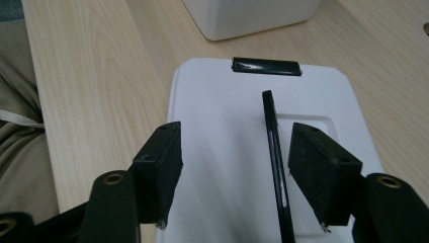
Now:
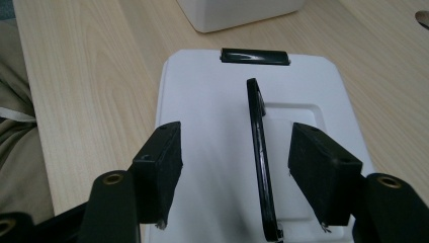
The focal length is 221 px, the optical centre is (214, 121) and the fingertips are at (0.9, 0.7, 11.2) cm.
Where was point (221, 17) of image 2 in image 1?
[231, 26]
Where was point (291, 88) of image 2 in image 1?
[304, 99]
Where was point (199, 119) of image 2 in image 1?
[209, 128]
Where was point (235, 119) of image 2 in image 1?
[246, 130]
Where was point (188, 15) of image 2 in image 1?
[198, 23]
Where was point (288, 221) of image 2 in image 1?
[298, 236]
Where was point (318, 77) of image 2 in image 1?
[330, 88]
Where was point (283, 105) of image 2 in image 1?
[296, 117]
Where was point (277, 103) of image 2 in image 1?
[290, 115]
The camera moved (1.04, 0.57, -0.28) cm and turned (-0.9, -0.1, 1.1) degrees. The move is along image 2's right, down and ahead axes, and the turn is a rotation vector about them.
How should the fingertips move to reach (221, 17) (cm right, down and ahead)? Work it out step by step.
Same point in image 1: (231, 26)
Lens distortion: small
With the camera's turn undone = (231, 26) rotated by (0.9, 0.1, -1.1) degrees = (230, 22)
Parallax in x = 230 − 221 = 9 px, too small to triangulate
Estimated depth ≈ 24.8 cm
Right of the camera = (x − centre x) × depth / focal length = (221 − 214) × 24.8 / 221 = 0.8 cm
Down from the camera = (y − centre y) × depth / focal length = (17 − 121) × 24.8 / 221 = -11.7 cm
Offset = (right, down, depth) − fingertips = (0.8, -11.7, 24.8) − (0.9, 0.7, 11.2) = (-0.1, -12.4, 13.6) cm
Would closing now pinch that exact spot? no
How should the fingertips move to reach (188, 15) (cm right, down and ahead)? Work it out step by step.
Same point in image 1: (198, 23)
Lens distortion: small
With the camera's turn undone = (198, 23) rotated by (0.9, 0.1, -1.1) degrees = (196, 19)
Parallax in x = 196 − 188 = 8 px, too small to triangulate
Estimated depth ≈ 26.4 cm
Right of the camera = (x − centre x) × depth / focal length = (188 − 214) × 26.4 / 221 = -3.1 cm
Down from the camera = (y − centre y) × depth / focal length = (15 − 121) × 26.4 / 221 = -12.7 cm
Offset = (right, down, depth) − fingertips = (-3.1, -12.7, 26.4) − (0.9, 0.7, 11.2) = (-4.0, -13.4, 15.2) cm
Would closing now pinch that exact spot? no
